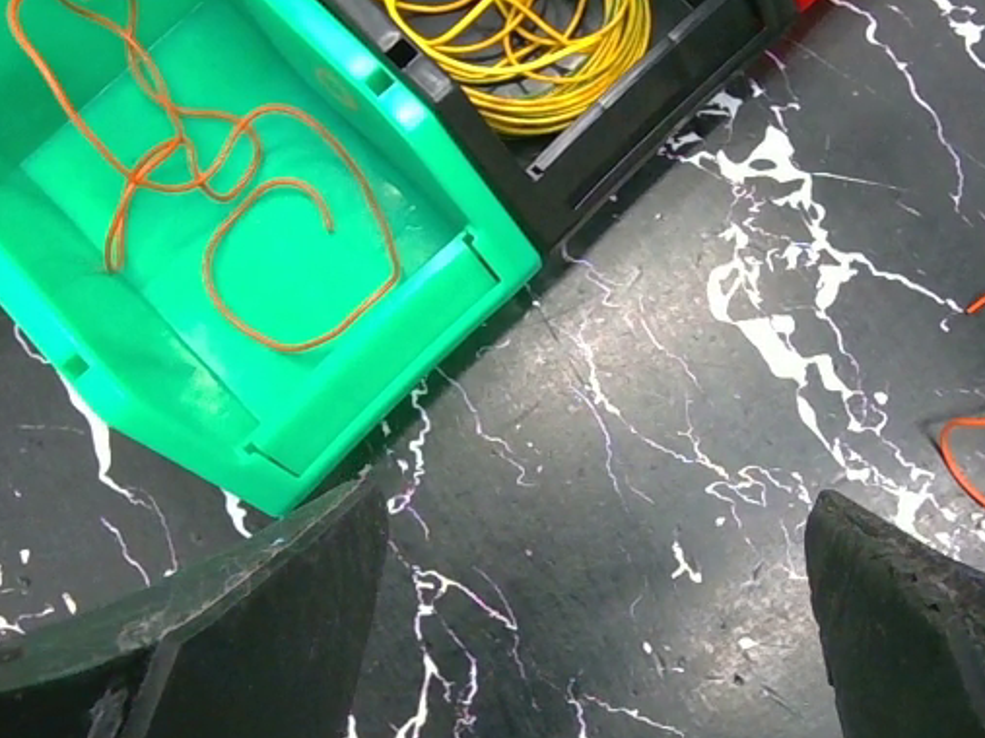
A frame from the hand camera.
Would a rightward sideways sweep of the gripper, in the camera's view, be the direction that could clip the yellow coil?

no

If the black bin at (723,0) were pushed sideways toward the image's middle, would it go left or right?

left

